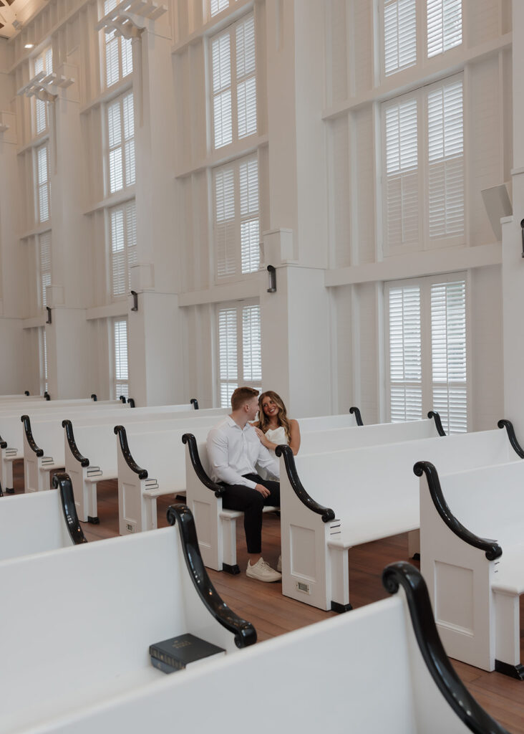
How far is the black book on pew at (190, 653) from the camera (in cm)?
257.6
